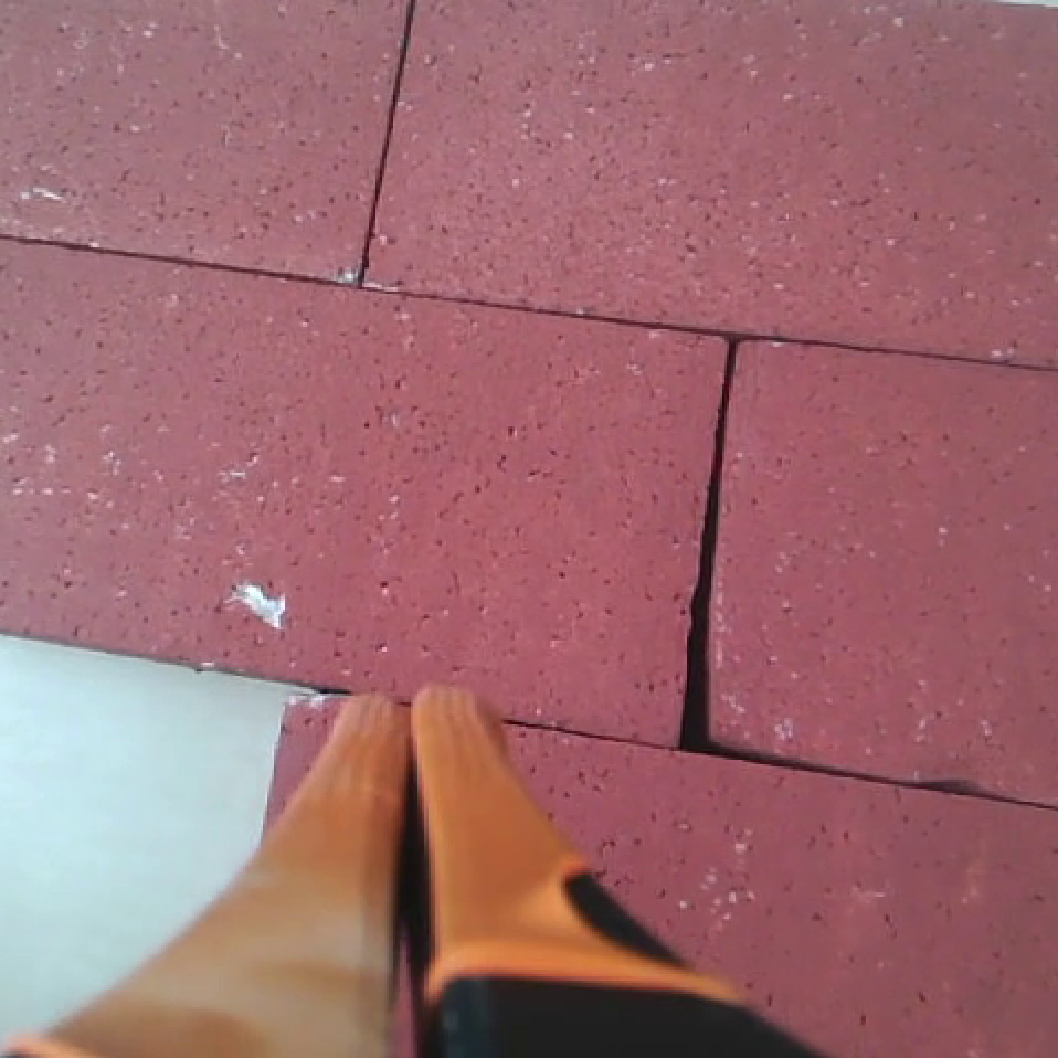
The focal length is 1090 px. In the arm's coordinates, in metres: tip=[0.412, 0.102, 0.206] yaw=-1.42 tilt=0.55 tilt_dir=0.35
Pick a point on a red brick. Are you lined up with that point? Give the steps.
Red brick: at (922, 575)
Spot straight below the gripper: (484, 721)
Error right in the image ≈ 0.118 m
Error up in the image ≈ 0.042 m
Image right, in the arm's axes = (cos(yaw), sin(yaw)) = (cos(-1.42), sin(-1.42)) = (0.150, -0.989)
Image up, in the arm's axes = (-sin(yaw), cos(yaw)) = (0.989, 0.150)
Move = error right * image right + error up * image up = 0.118 * (0.150, -0.989) + 0.042 * (0.989, 0.150) = (0.059, -0.110) m
New position = tip + move = (0.412, 0.102) + (0.059, -0.110) = (0.471, -0.008) m
Distance to move = sqrt(0.059^2 + (-0.110)^2) = 0.125 m
Lined up (within 0.02 m)? 0.125 >= 0.02, so no
